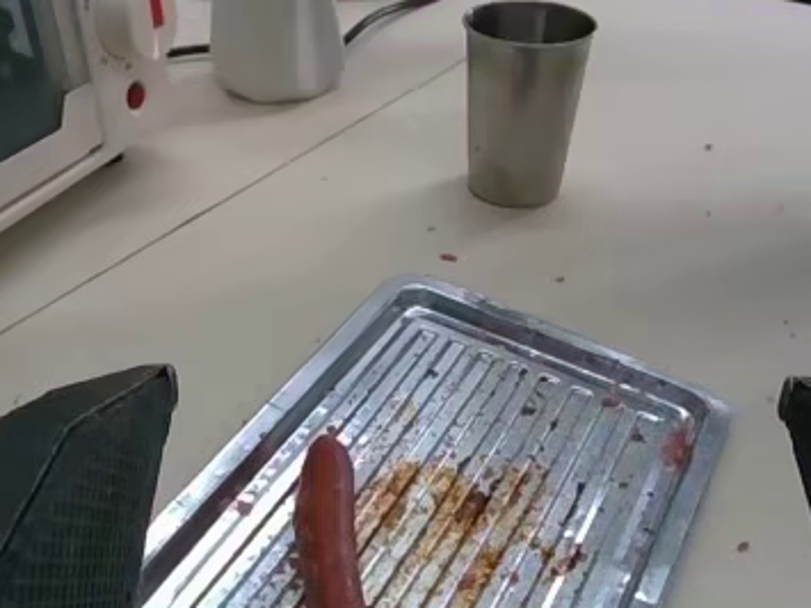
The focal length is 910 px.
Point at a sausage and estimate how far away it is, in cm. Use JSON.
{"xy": [330, 574], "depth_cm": 25.5}
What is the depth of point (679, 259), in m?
0.417
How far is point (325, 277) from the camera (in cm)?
39.9
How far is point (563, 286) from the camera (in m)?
0.396
